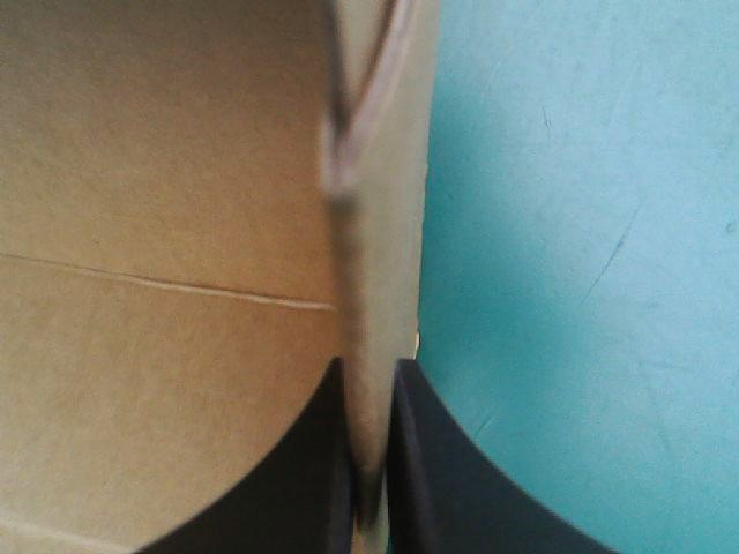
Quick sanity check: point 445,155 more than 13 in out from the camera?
Nope
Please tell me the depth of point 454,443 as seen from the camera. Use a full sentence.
The range from the camera to point 454,443 is 0.086 m.
